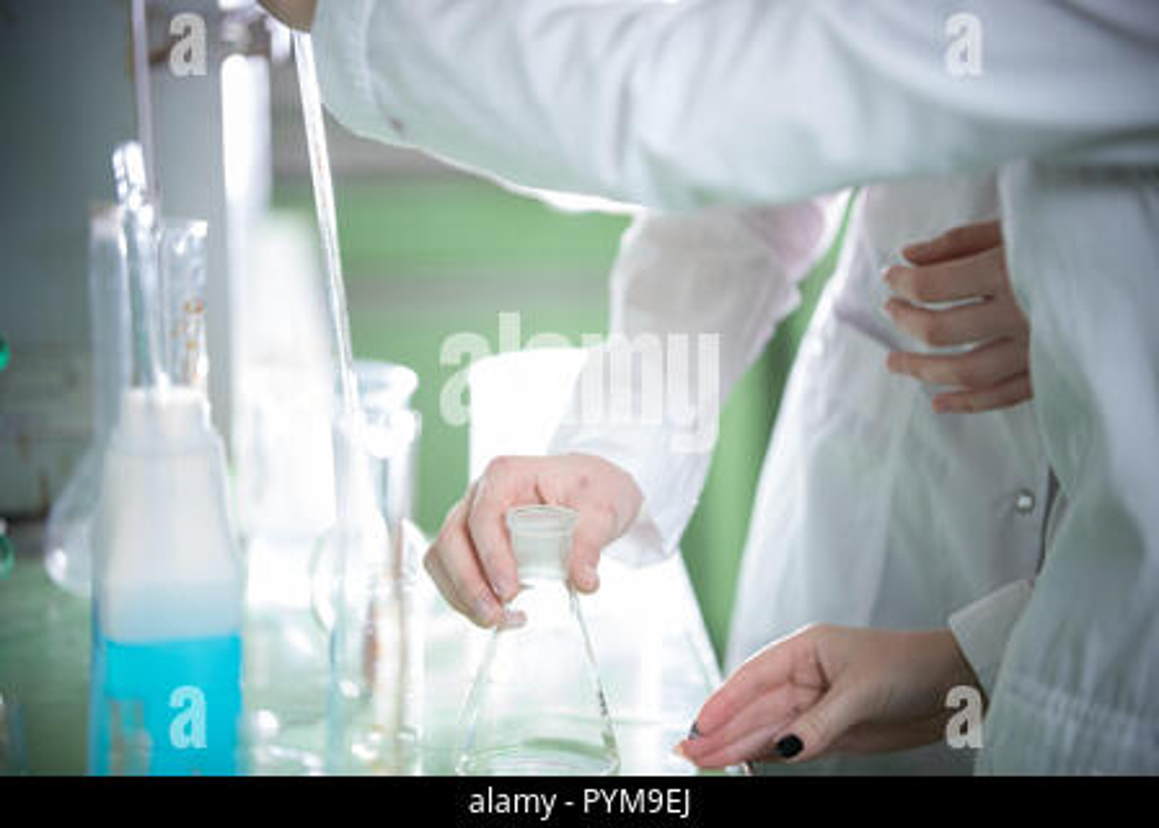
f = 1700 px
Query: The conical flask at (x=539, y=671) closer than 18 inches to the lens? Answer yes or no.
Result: No
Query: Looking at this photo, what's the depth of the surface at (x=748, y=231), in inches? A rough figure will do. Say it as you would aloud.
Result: Fifty-one inches
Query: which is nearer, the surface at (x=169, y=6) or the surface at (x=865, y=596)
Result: The surface at (x=169, y=6)
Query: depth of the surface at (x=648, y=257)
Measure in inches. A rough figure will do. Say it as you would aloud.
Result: Fifty inches
